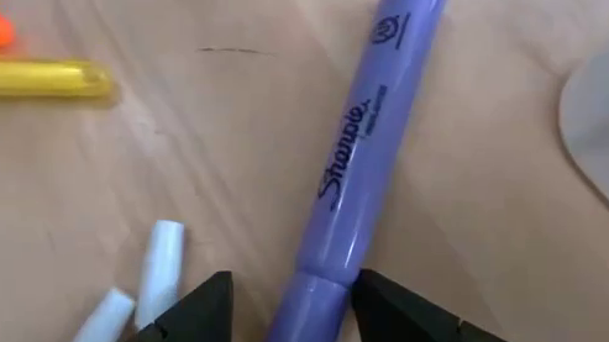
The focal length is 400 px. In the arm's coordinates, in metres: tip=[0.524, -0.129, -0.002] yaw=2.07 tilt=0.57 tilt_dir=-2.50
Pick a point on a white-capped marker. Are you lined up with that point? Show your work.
White-capped marker: at (158, 295)
Spot straight below the gripper: (299, 285)
Error right in the picture ≈ -0.037 m
Error up in the picture ≈ -0.004 m
Picture right, in the arm's axes = (cos(yaw), sin(yaw)) = (cos(2.07), sin(2.07)) = (-0.479, 0.878)
Picture up, in the arm's axes = (-sin(yaw), cos(yaw)) = (-0.878, -0.479)
Move = error right × picture right + error up × picture up = -0.037 × (-0.479, 0.878) + (-0.004) × (-0.878, -0.479) = (0.021, -0.031) m
New position = tip + move = (0.524, -0.129) + (0.021, -0.031) = (0.545, -0.160) m
Length of the move = √(0.021² + (-0.031)²) = 0.037 m
Lined up (within 0.02 m)? 0.037 ≥ 0.02, so no
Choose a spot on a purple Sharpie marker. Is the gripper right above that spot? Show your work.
Purple Sharpie marker: at (358, 168)
Spot straight below the gripper: (299, 285)
Error right in the picture ≈ 0.014 m
Error up in the picture ≈ 0.029 m
Picture right, in the arm's axes = (cos(yaw), sin(yaw)) = (cos(2.07), sin(2.07)) = (-0.479, 0.878)
Picture up, in the arm's axes = (-sin(yaw), cos(yaw)) = (-0.878, -0.479)
Move = error right × picture right + error up × picture up = 0.014 × (-0.479, 0.878) + 0.029 × (-0.878, -0.479) = (-0.032, -0.002) m
New position = tip + move = (0.524, -0.129) + (-0.032, -0.002) = (0.492, -0.131) m
Length of the move = √((-0.032)² + (-0.002)²) = 0.032 m
Lined up (within 0.02 m)? 0.032 ≥ 0.02, so no
